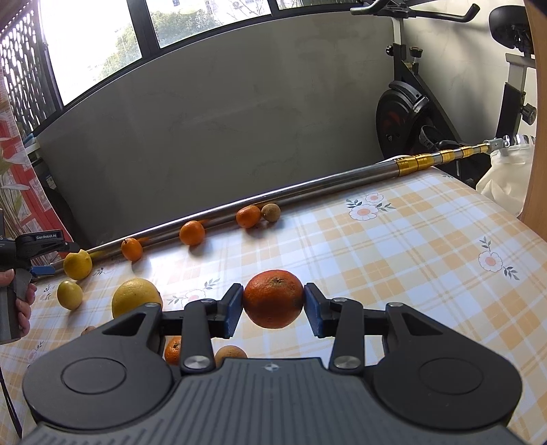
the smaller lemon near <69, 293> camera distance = 0.284 metres
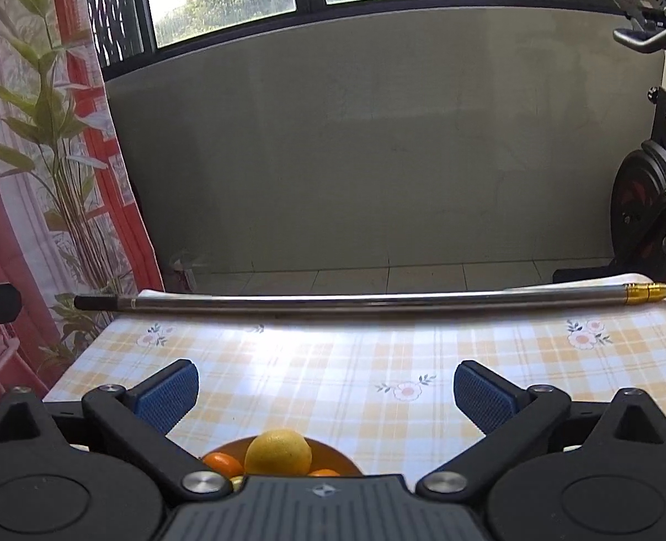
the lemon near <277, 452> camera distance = 0.302 metres
